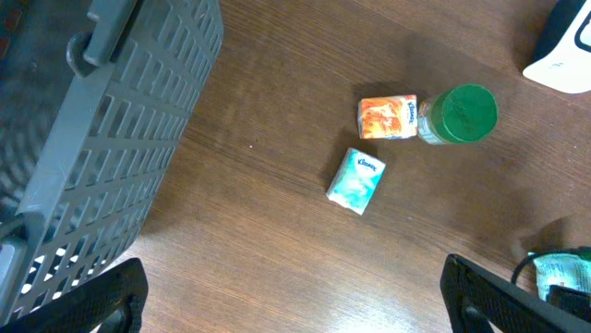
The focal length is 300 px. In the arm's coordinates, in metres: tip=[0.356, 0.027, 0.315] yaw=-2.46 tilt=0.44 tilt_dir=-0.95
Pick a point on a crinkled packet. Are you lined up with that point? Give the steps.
Crinkled packet: pixel (355, 180)
Where the gripper would land: (288, 188)
Gap right in the picture ~ 0.087 m
Gap up in the picture ~ 0.013 m
Picture right, in the arm's axes = (cos(yaw), sin(yaw)) = (cos(-2.46), sin(-2.46)) = (-0.777, -0.630)
Picture up, in the arm's axes = (-sin(yaw), cos(yaw)) = (0.630, -0.777)
Move = gap right * picture right + gap up * picture up = 0.087 * (-0.777, -0.630) + 0.013 * (0.630, -0.777) = (-0.059, -0.065) m
New position = tip + move = (0.356, 0.027) + (-0.059, -0.065) = (0.297, -0.038) m
Distance to move = sqrt((-0.059)**2 + (-0.065)**2) = 0.088 m
Lined up (within 0.02 m)? 0.088 >= 0.02, so no
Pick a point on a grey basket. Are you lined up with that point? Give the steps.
Grey basket: pixel (80, 199)
Where the gripper would land: (288, 188)
Gap right in the picture ~ -0.144 m
Gap up in the picture ~ 0.008 m, ignoring height (the point only appears below the landing spot because of the viewpoint)
Picture right, in the arm's axes = (cos(yaw), sin(yaw)) = (cos(-2.46), sin(-2.46)) = (-0.777, -0.630)
Picture up, in the arm's axes = (-sin(yaw), cos(yaw)) = (0.630, -0.777)
Move = gap right * picture right + gap up * picture up = -0.144 * (-0.777, -0.630) + 0.008 * (0.630, -0.777) = (0.117, 0.085) m
New position = tip + move = (0.356, 0.027) + (0.117, 0.085) = (0.473, 0.112) m
Distance to move = sqrt(0.117**2 + 0.085**2) = 0.145 m
Lined up (within 0.02 m)? 0.145 >= 0.02, so no
